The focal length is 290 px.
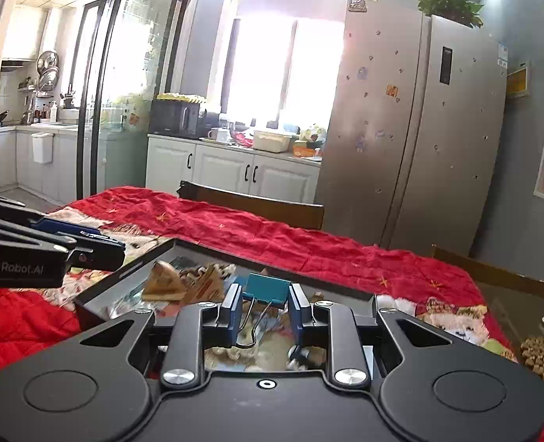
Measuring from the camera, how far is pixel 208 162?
2010mm

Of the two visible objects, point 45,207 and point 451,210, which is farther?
point 45,207

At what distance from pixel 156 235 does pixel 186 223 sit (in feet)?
0.270

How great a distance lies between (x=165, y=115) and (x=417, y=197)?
1.847 m

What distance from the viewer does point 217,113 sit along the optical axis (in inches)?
86.07

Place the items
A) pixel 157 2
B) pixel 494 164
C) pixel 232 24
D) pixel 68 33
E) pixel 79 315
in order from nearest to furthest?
pixel 79 315 → pixel 494 164 → pixel 157 2 → pixel 232 24 → pixel 68 33

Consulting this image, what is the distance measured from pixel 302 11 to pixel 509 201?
2040 mm

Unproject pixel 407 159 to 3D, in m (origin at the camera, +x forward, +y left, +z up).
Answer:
(1.319, -0.668, 0.304)

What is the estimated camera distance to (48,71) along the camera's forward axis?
257.8cm

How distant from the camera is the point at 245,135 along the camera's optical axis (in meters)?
2.133

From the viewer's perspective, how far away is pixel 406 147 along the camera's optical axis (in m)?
1.305

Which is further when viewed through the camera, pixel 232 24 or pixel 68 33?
pixel 68 33

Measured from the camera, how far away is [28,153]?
2.402 m

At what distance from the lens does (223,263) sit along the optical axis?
440 millimetres

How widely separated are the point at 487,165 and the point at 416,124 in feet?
1.470

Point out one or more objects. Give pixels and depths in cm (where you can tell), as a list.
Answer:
- teal binder clip [268,287]: 15.2 cm
- tray [126,273]

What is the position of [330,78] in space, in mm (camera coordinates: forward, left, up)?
(2056, -457, 1107)

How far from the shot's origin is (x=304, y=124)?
2.151 meters
